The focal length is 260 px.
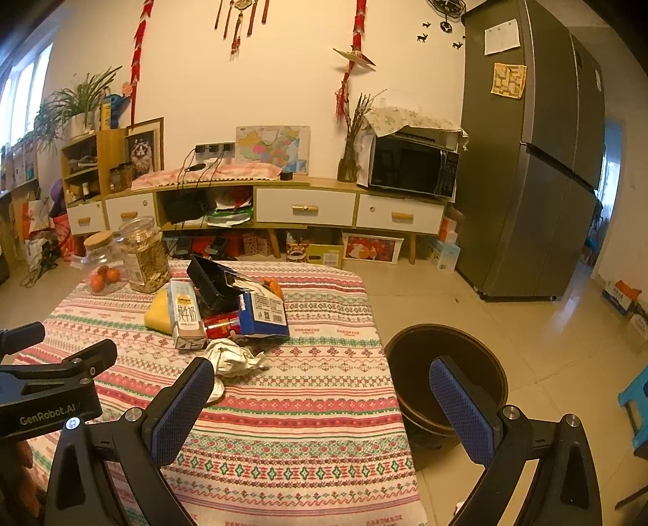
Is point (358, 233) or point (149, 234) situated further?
point (358, 233)

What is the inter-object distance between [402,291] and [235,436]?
3.350ft

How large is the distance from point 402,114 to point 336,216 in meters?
0.57

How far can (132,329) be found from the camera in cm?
35.3

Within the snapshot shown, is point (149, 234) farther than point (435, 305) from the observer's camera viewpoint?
No

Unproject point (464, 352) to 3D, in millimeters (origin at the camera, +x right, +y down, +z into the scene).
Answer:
(299, 184, 465)

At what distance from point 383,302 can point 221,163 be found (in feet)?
3.51

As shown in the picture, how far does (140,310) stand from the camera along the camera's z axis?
1.306 feet

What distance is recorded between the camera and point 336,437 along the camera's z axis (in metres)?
0.25

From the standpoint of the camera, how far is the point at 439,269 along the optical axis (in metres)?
1.37

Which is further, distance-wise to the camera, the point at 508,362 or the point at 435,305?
the point at 435,305

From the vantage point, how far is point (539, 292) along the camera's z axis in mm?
1129

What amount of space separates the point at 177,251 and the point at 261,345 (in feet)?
3.25

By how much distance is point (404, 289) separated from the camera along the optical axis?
1.16m

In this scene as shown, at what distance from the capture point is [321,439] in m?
0.24

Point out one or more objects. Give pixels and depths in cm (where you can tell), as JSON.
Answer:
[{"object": "blue box", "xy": [265, 311], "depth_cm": 35.6}, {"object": "red can", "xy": [221, 324], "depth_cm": 34.3}, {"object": "black tray", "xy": [213, 284], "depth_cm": 36.0}, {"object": "dark round bin", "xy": [420, 371]}, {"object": "milk carton", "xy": [186, 315], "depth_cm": 34.4}, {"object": "yellow sponge", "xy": [159, 315], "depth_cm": 35.4}]

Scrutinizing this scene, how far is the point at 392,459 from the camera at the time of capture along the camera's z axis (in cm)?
22.4

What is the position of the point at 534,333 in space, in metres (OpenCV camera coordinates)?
(1.011, 0.310, 0.897)
